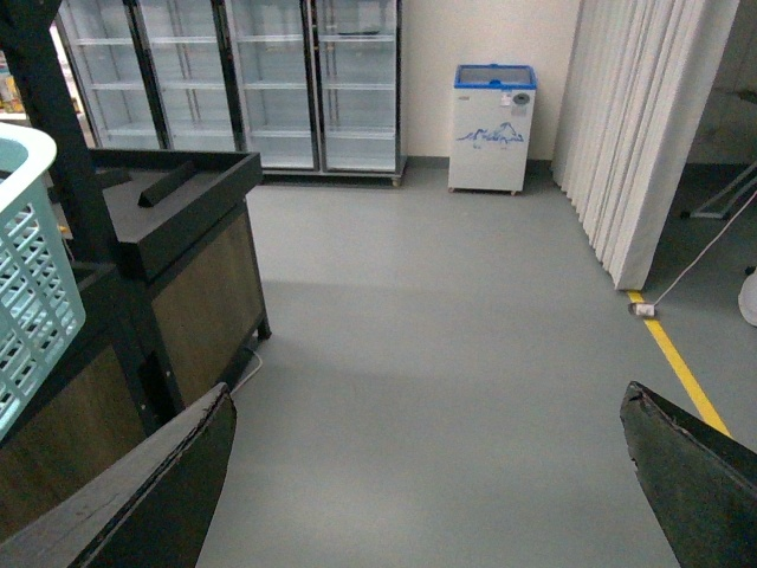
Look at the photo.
Distance between end-effector fingertips and the basket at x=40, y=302? Answer in a sentence. The straight-line distance between the gripper tips and the basket is 38.5 cm.
